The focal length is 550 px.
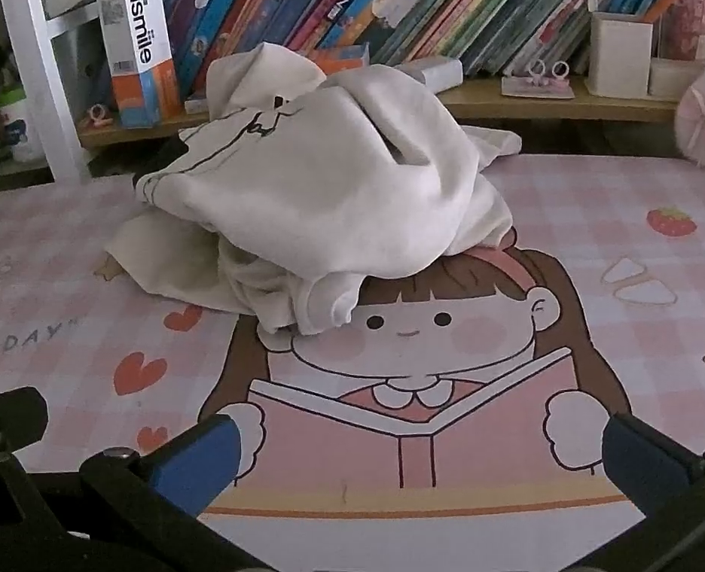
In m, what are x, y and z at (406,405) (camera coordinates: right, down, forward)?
(0.025, 0.056, 0.262)

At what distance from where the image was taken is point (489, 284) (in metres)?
0.33

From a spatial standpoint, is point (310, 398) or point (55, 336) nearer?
point (310, 398)

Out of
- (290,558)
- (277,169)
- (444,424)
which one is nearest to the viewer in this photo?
(290,558)

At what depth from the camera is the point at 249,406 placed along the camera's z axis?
0.27 metres

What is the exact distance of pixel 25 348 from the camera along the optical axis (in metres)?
0.33

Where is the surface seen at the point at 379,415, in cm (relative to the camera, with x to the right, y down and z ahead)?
(1.2, 6.0, 25.8)

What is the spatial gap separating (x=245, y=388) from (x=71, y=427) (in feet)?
0.34

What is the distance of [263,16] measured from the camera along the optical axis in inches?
20.15

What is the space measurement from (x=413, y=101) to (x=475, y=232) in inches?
3.62

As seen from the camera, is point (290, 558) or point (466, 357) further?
point (466, 357)

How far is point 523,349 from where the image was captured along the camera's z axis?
0.28 m

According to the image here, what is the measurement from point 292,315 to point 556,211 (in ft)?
0.68

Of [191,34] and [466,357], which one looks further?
[191,34]

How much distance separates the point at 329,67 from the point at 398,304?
0.875ft

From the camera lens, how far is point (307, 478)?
0.769 ft

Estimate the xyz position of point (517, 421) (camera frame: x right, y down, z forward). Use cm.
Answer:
(7.5, 6.2, 24.4)

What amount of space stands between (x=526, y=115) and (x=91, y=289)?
1.254 ft

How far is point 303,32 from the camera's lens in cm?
51.4

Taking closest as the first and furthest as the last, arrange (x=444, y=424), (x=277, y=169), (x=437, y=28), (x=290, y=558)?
1. (x=290, y=558)
2. (x=444, y=424)
3. (x=277, y=169)
4. (x=437, y=28)

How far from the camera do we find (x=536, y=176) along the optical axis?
425 mm

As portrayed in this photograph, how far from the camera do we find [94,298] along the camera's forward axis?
36.8 cm

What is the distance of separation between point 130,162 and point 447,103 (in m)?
0.35
